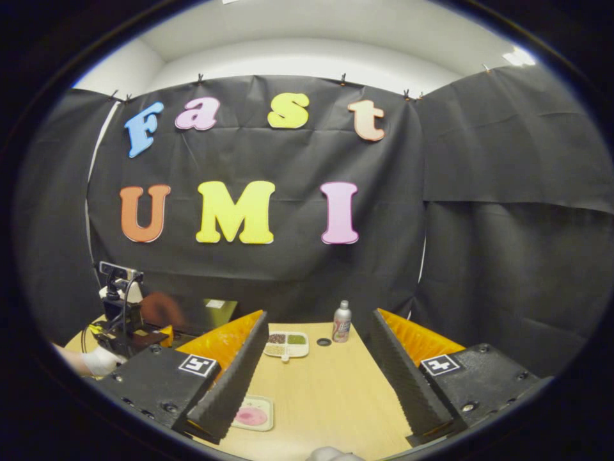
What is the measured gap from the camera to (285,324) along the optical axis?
79.1 cm

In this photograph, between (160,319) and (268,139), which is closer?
(160,319)

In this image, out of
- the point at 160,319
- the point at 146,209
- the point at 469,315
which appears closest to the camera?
the point at 160,319

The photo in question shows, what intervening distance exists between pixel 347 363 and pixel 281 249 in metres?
0.58

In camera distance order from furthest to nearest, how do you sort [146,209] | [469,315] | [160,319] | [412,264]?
[412,264] > [146,209] > [469,315] > [160,319]

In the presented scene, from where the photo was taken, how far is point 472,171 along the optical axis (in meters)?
0.62

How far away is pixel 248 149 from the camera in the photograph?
0.87 metres

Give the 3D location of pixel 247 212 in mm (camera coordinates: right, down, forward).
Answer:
(-256, -90, 862)

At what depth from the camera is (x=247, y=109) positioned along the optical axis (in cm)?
86.9

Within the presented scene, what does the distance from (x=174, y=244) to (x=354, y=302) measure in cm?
88.6

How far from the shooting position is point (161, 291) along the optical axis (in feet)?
2.37

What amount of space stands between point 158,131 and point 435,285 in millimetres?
1688

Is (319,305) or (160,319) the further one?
(319,305)

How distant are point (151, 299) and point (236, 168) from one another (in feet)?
2.33

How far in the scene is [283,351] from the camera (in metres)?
0.58

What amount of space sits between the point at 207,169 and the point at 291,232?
51.0cm

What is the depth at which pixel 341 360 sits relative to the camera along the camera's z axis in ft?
1.80

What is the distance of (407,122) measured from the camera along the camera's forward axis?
97.2 centimetres

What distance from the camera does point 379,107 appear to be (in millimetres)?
977

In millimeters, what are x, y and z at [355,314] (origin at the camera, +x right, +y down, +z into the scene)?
(239, 468, 920)

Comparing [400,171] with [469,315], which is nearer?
[469,315]

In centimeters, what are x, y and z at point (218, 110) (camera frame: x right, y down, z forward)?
(-46.3, -70.0, 81.1)

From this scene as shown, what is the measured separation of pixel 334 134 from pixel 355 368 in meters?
1.13
